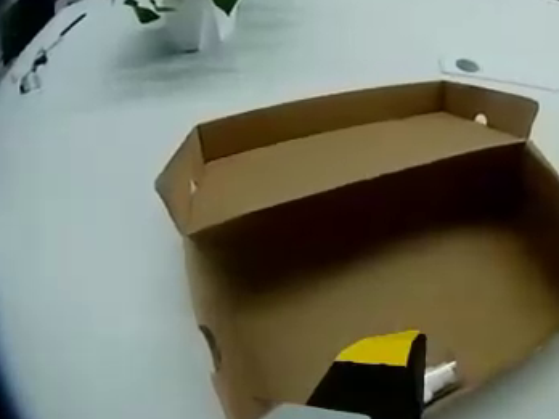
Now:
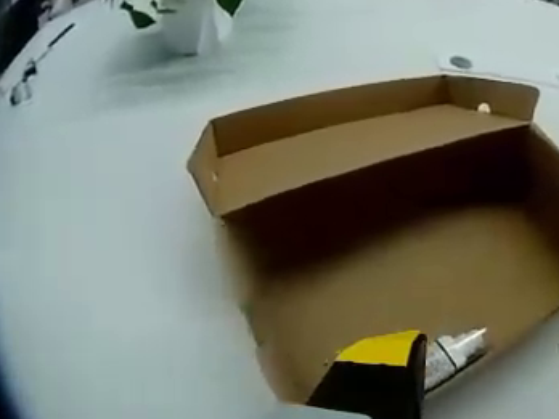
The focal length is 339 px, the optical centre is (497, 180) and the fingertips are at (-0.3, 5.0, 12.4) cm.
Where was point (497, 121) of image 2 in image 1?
[492, 136]
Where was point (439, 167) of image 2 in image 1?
[428, 184]
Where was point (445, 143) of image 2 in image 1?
[433, 161]
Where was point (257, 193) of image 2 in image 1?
[232, 211]
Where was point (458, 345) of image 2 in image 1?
[428, 376]
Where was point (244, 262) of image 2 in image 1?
[213, 281]
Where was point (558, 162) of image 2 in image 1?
[553, 186]
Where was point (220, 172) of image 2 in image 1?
[201, 181]
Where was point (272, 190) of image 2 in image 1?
[242, 208]
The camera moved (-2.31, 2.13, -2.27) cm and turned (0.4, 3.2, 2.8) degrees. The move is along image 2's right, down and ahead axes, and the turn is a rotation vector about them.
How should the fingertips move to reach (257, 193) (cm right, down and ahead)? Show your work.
In image 1: (232, 211)
Lens distortion: too large to triangulate
Depth by eye ≈ 18.5 cm
Right of the camera ≈ -16.0 cm
Down from the camera ≈ 0.9 cm
From the fingertips = (right, down, depth) - fingertips = (-16.0, 0.9, 18.5) - (-0.3, 5.0, 12.4) = (-15.7, -4.1, 6.1) cm
If I closed now, would that point be between the fingertips? no
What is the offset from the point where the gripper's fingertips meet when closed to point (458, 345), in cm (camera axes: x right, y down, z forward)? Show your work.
In image 1: (428, 376)
Lens distortion: too large to triangulate
Depth by eye ≈ 22.3 cm
Right of the camera ≈ -2.8 cm
Down from the camera ≈ 11.9 cm
From the fingertips = (right, down, depth) - fingertips = (-2.8, 11.9, 22.3) - (-0.3, 5.0, 12.4) = (-2.5, 6.9, 9.9) cm
If I closed now, would that point be between the fingertips? no
